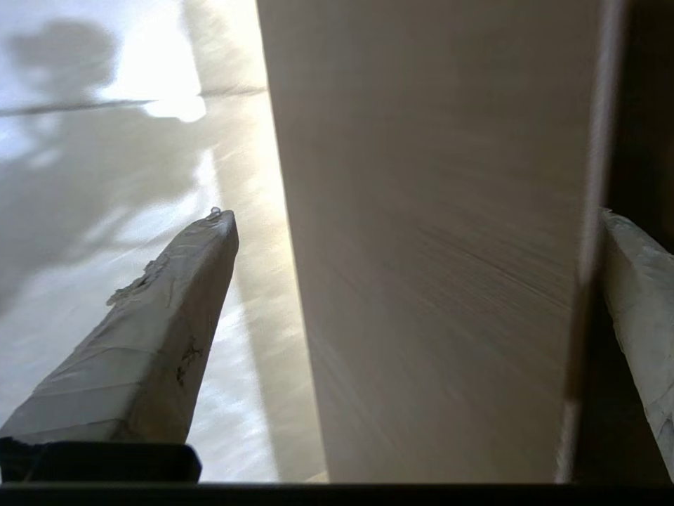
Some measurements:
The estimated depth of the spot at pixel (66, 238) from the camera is 20 inches.
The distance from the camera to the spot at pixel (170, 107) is 20 inches.
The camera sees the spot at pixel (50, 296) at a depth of 20 inches.
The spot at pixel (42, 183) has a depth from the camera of 19 inches.
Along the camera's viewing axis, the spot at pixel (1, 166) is 18 inches out.
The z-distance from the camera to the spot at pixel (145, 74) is 19 inches.
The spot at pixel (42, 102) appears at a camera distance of 18 inches.
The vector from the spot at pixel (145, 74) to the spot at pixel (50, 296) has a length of 10 inches.
